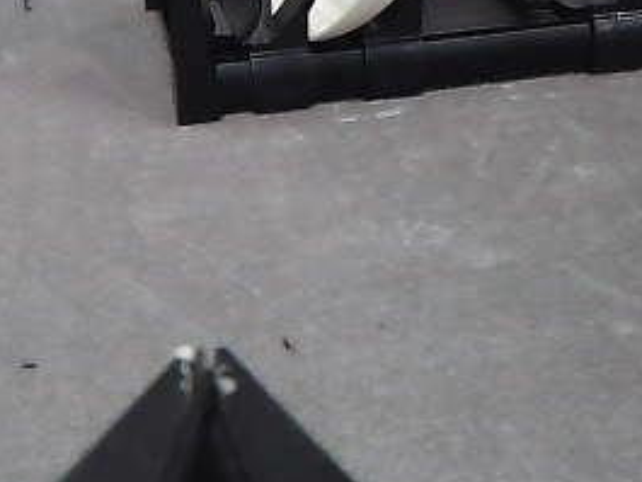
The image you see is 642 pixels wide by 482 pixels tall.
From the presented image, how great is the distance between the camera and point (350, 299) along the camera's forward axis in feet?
1.086

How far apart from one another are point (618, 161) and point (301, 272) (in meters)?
0.128

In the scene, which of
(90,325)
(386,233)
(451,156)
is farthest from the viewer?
(451,156)

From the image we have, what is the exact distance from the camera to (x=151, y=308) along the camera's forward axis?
1.066 ft

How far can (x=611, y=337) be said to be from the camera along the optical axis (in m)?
0.322

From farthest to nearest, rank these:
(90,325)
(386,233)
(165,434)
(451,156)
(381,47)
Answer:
(381,47) > (451,156) > (386,233) > (90,325) > (165,434)

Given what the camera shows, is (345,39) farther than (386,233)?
Yes

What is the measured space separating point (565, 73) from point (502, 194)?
0.093 m

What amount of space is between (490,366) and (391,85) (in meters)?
0.153

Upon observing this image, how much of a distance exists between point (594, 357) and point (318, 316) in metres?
0.076

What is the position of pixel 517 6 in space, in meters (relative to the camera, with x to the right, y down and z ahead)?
(0.085, -0.103, 0.487)

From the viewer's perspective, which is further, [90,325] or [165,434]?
[90,325]

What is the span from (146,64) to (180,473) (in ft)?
1.191

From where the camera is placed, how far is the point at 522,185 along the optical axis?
1.253 feet

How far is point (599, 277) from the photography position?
34.3 centimetres

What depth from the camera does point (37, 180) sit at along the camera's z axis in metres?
0.378

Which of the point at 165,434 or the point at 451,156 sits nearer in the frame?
the point at 165,434

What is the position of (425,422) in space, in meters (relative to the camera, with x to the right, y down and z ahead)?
(0.026, 0.047, 0.293)

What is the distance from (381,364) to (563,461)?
5.3 cm

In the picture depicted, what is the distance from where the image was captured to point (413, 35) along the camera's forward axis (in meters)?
0.430

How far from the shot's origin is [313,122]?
1.355 ft

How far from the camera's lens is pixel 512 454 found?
0.938 feet

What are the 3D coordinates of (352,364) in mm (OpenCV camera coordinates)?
(8, 34, 309)
